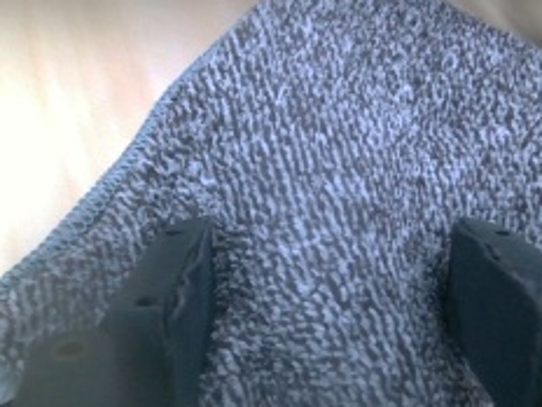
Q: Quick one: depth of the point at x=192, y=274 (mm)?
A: I'd estimate 83 mm.
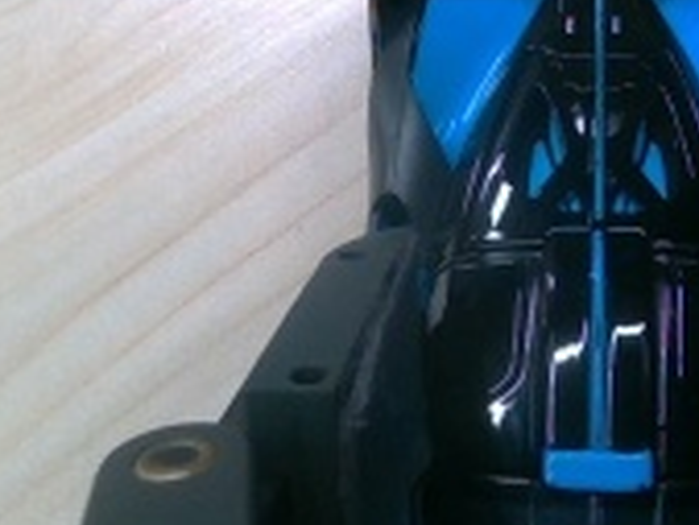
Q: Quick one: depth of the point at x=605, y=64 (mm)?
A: I'd estimate 105 mm.
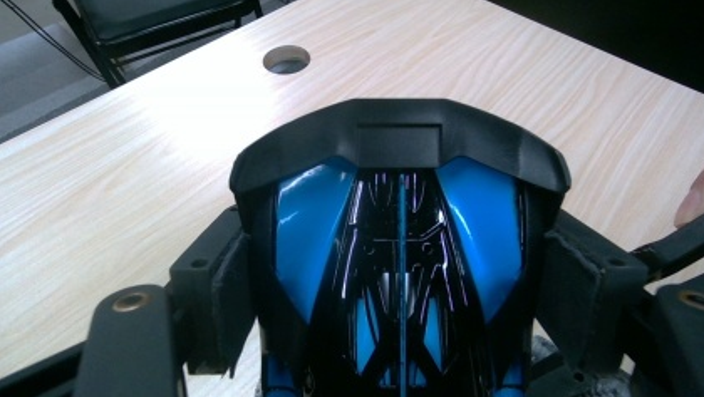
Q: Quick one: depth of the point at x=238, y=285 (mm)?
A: I'd estimate 73 mm.
